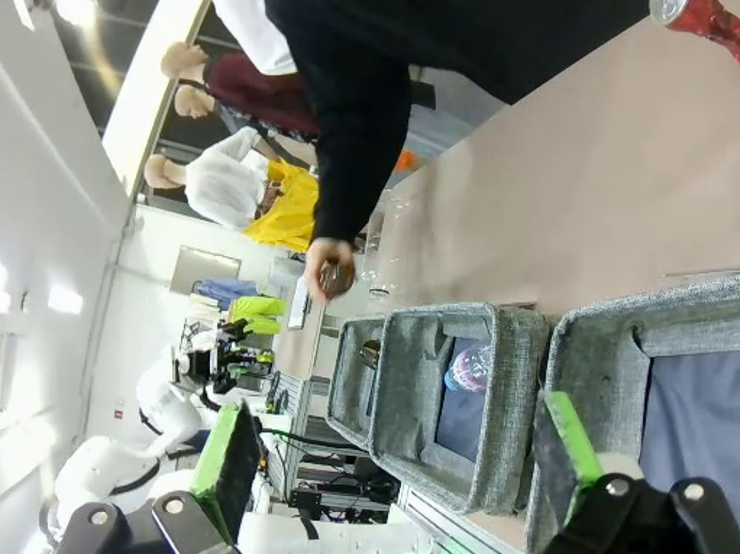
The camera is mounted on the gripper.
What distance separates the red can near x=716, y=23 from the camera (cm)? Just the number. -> 28.3
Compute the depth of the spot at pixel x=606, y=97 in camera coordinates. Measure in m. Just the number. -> 0.542
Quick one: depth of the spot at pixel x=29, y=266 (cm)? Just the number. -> 296.4
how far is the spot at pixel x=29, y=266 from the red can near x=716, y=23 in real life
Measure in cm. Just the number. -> 365.4
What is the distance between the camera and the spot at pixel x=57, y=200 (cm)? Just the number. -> 325.5
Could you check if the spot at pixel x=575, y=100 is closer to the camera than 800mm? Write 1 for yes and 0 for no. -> 1
